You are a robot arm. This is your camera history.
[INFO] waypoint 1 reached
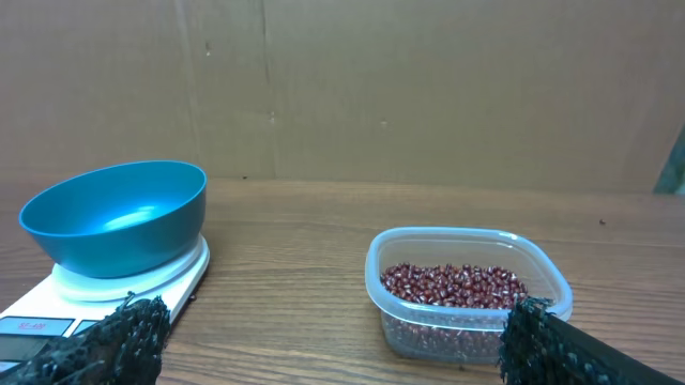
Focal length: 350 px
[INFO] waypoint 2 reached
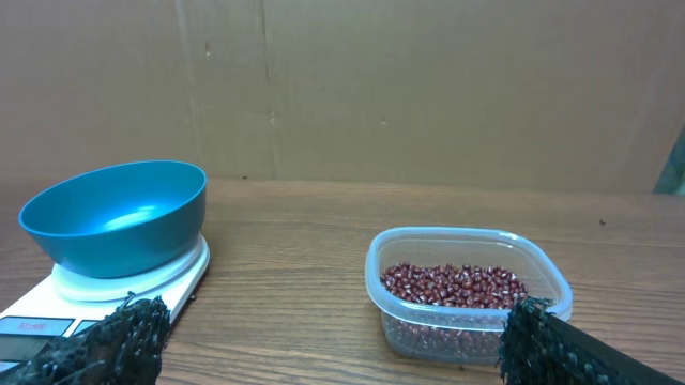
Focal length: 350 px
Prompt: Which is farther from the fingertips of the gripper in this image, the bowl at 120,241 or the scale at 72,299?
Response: The scale.

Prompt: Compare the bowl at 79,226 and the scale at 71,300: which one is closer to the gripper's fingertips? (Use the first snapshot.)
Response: The scale.

